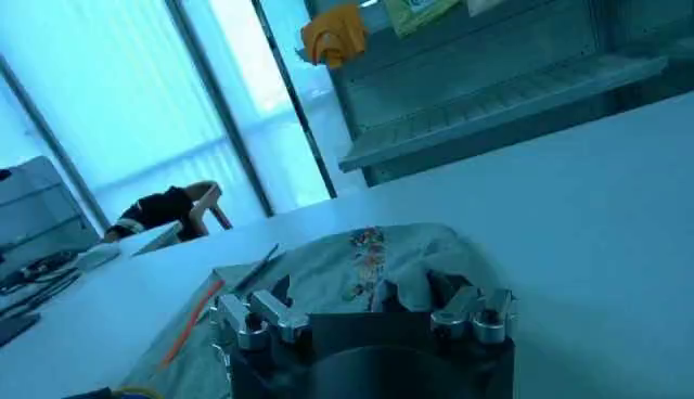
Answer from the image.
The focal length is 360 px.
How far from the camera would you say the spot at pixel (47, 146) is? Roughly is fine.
around 171 cm
